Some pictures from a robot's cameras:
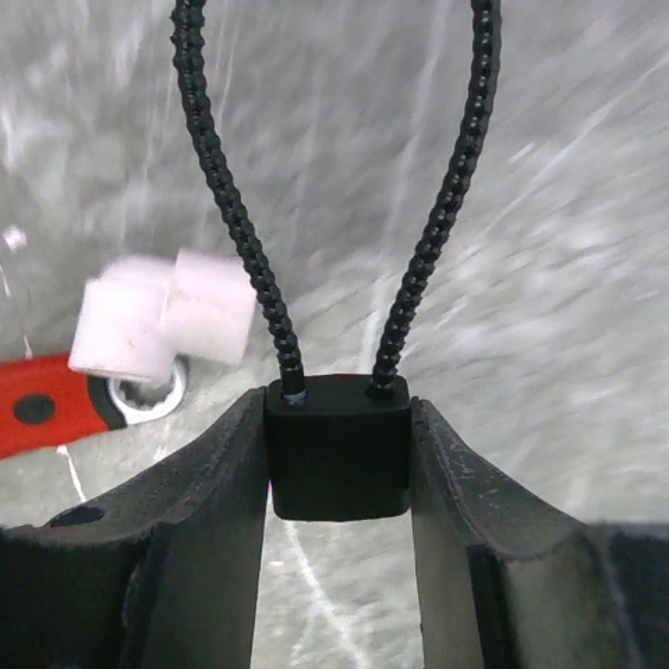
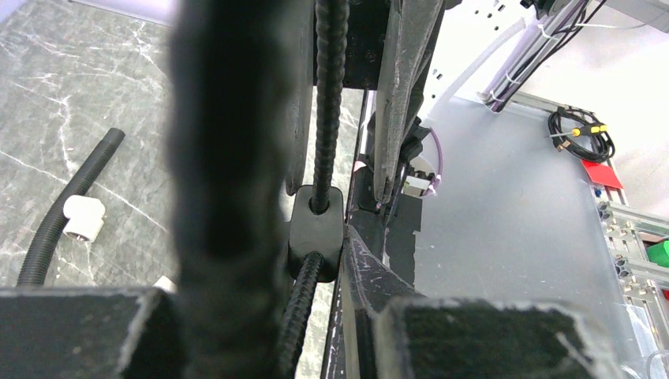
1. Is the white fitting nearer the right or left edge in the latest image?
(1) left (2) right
1
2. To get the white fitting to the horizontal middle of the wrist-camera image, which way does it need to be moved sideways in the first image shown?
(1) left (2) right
2
